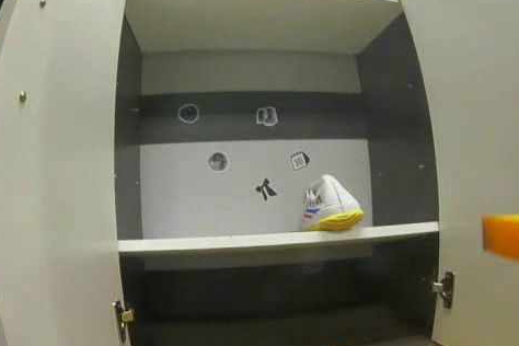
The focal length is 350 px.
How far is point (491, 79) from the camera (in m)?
0.30
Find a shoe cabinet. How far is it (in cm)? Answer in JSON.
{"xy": [250, 139], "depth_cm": 69.1}
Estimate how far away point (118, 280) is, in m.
0.39
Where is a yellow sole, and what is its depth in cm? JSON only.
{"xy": [339, 222], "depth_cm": 41.7}
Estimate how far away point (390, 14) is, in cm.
49.1
